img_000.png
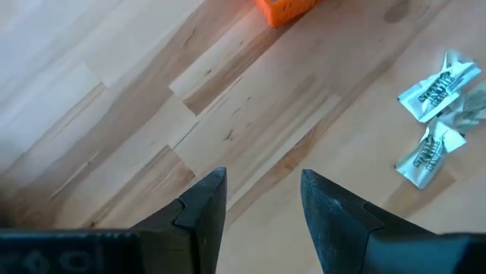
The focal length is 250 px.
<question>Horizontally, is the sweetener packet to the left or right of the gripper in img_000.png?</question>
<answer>right</answer>
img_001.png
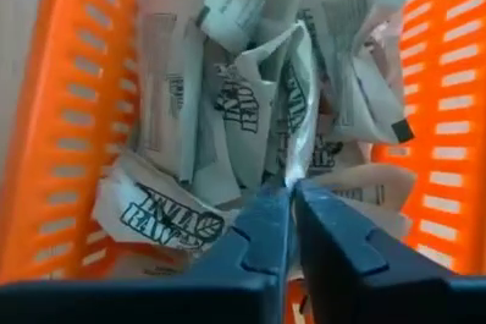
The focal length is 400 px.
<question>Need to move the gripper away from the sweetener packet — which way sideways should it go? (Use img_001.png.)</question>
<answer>right</answer>
